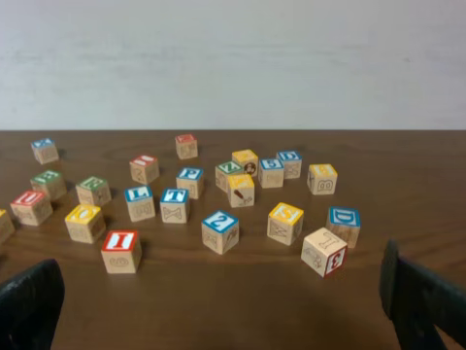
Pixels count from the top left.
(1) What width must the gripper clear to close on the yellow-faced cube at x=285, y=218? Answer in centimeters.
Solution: Around 4 cm.
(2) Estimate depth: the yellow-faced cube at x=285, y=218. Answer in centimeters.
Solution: Around 34 cm.
